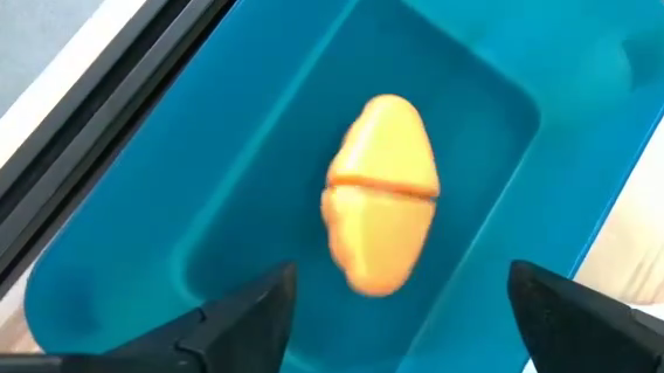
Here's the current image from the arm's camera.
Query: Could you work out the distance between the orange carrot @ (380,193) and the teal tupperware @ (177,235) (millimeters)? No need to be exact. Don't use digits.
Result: eighty-seven millimetres
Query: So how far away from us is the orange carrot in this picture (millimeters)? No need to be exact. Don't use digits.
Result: one hundred thirty-five millimetres
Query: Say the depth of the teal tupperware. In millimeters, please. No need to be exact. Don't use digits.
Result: one hundred fifty-five millimetres
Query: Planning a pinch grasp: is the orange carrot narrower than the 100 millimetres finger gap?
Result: yep
